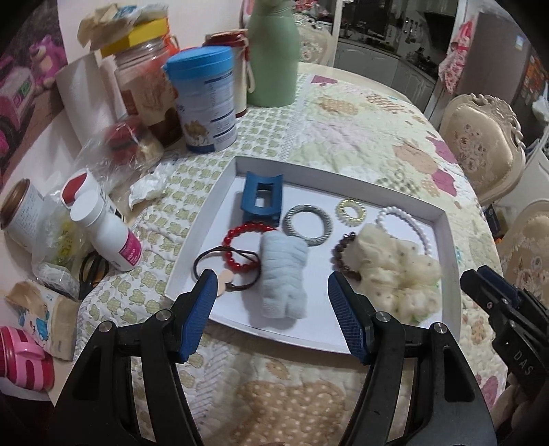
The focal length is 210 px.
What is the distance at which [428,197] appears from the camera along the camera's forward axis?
30.7 centimetres

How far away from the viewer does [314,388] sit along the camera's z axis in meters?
0.163

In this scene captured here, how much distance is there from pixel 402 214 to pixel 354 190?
0.084 meters

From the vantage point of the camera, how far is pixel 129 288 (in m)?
0.200

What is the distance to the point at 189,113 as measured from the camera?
0.912 ft

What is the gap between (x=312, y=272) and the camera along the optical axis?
0.754 ft

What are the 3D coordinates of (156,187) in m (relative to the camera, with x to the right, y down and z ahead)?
(-0.164, -0.053, 0.268)

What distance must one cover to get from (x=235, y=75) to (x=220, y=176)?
21.8cm

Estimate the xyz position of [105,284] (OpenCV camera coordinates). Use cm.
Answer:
(-20.9, 7.6, 19.9)

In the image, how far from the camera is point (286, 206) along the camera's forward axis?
0.917ft

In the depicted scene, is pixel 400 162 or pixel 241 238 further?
pixel 400 162

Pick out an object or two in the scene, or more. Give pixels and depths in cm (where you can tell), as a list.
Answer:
- brown bead bracelet (340,254)
- white tray (446,240): 23.4 cm
- green flask (271,51): 32.8 cm
- red bead bracelet (240,247)
- blue-lidded can (206,103): 26.6 cm
- light blue fluffy scrunchie (281,274): 18.4 cm

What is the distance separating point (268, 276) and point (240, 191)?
14.9 centimetres

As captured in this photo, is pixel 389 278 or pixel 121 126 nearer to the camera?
pixel 389 278

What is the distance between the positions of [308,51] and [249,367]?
5.241ft

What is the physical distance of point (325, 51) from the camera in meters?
1.050

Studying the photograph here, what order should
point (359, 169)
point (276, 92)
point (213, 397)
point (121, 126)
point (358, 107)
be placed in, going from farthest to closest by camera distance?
1. point (358, 107)
2. point (276, 92)
3. point (359, 169)
4. point (121, 126)
5. point (213, 397)

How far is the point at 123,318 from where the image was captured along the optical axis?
18.1 centimetres
